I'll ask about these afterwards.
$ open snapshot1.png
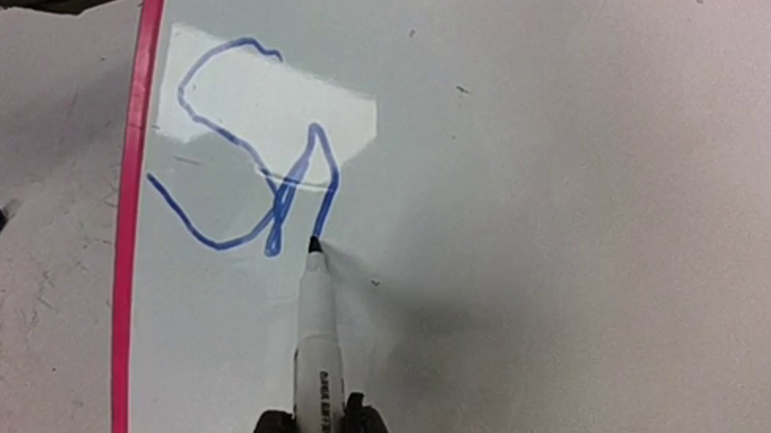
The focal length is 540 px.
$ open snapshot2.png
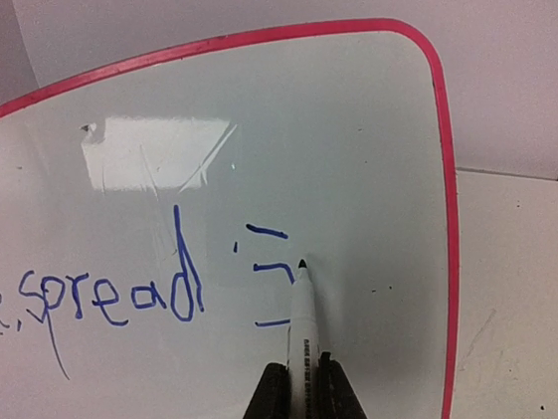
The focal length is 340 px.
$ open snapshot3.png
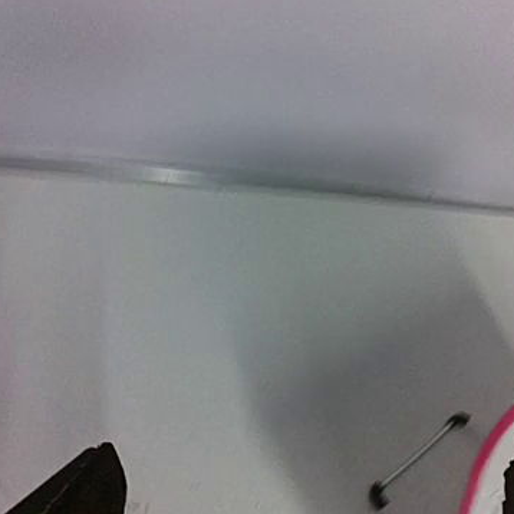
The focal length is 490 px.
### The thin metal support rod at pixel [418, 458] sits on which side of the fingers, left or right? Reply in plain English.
With the gripper as reference, the thin metal support rod at pixel [418, 458] sits to the right.

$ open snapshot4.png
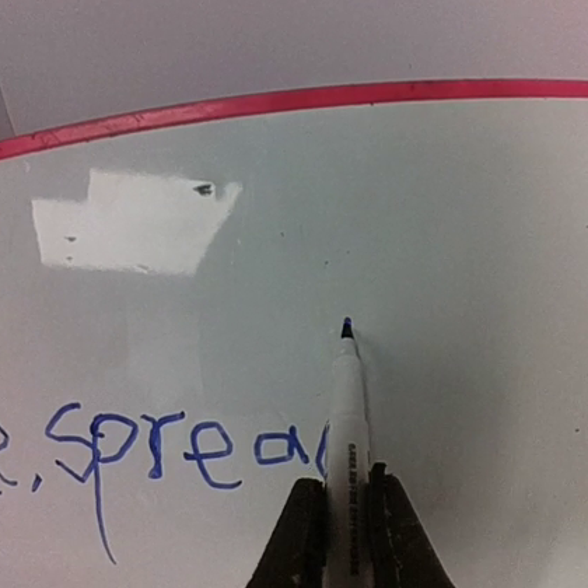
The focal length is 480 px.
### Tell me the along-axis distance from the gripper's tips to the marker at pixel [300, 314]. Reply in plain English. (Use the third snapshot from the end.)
The forward distance from the fingertips along the gripper's pointing direction to the marker at pixel [300, 314] is 1 inch.

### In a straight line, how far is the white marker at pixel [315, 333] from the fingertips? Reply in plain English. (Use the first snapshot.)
The Euclidean distance from the gripper fingertips to the white marker at pixel [315, 333] is 1 inch.

